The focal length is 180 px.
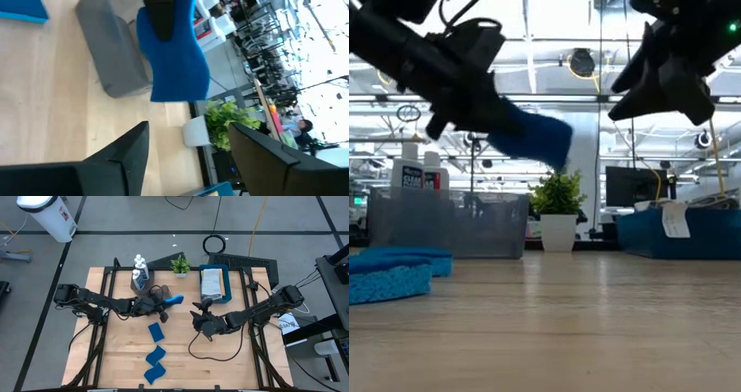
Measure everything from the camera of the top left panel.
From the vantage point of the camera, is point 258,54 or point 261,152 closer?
point 261,152

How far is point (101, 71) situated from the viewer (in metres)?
0.281

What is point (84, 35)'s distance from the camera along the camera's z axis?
0.943ft

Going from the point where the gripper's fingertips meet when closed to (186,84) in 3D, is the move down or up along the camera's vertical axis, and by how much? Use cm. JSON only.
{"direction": "up", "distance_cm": 3.3}

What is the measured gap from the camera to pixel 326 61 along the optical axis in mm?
3572

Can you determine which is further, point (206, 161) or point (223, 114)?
point (206, 161)

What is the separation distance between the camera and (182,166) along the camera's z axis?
39.1 cm

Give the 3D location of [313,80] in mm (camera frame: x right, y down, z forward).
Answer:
(2867, -388, 3648)

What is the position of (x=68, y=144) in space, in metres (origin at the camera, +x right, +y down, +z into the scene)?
(-0.132, 0.055, 0.215)

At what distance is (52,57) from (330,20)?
16.375 feet

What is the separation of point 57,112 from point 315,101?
4.499 metres

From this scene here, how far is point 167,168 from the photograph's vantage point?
0.347 metres

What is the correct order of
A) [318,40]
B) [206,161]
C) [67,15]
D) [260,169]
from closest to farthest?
[260,169] < [67,15] < [206,161] < [318,40]

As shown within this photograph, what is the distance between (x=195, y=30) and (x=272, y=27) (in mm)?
4360

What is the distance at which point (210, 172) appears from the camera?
44.9 cm

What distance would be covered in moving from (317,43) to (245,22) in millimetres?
1547

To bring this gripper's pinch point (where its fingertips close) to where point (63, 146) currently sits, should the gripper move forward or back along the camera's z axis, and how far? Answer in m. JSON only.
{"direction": "forward", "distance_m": 0.101}

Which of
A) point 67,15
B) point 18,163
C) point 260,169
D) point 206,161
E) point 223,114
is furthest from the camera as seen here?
point 206,161

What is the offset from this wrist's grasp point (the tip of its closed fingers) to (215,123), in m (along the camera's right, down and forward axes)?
(0.075, 0.033, 0.271)

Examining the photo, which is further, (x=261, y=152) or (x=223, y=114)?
(x=223, y=114)

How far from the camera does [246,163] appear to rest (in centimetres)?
8.6

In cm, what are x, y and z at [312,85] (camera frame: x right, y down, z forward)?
(281.5, -28.1, 359.6)

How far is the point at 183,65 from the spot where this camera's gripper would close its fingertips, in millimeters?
84

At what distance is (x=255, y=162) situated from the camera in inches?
3.11

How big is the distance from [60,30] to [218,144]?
345 mm

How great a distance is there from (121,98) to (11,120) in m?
0.153

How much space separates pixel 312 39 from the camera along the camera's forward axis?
3738 millimetres
